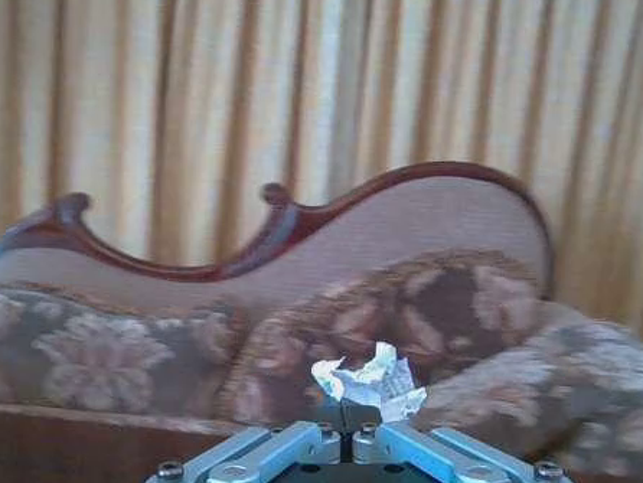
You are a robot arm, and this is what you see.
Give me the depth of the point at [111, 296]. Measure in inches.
58.6 in

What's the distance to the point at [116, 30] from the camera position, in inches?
81.4 in

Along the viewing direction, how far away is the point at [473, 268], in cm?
135.1 cm

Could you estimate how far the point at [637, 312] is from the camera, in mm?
2114 mm

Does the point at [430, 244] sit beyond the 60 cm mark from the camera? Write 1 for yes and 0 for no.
1

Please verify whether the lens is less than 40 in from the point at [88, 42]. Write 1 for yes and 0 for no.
0

